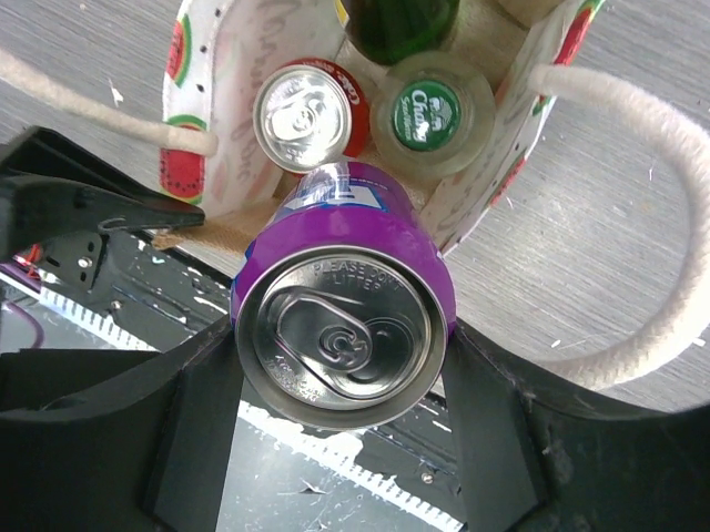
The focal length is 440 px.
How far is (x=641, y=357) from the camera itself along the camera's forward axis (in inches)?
4.18

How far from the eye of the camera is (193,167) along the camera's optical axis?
8.92 inches

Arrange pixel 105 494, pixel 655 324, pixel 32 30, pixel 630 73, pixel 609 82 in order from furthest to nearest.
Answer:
pixel 32 30 > pixel 630 73 > pixel 609 82 > pixel 655 324 > pixel 105 494

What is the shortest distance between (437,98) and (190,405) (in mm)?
134

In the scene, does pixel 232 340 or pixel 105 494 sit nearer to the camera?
pixel 105 494

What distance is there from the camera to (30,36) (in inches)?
14.43

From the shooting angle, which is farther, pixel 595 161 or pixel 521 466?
pixel 595 161

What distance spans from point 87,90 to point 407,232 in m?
0.380

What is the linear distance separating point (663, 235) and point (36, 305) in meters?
0.583

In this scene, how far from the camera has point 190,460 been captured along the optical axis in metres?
0.095

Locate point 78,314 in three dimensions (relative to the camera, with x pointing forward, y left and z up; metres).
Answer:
(0.449, 0.282, -0.045)

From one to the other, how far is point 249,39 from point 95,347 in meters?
0.370

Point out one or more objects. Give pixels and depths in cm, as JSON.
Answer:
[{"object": "tan canvas bag", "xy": [211, 144], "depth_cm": 22.9}, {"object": "purple aluminium drink can", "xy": [333, 238], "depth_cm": 11.0}]

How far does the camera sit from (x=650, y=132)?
0.122 metres

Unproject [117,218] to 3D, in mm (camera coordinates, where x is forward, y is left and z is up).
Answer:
(172, 92, 21)

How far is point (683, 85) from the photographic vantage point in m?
0.283

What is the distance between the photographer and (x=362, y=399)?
120 millimetres

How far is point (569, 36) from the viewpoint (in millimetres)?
173
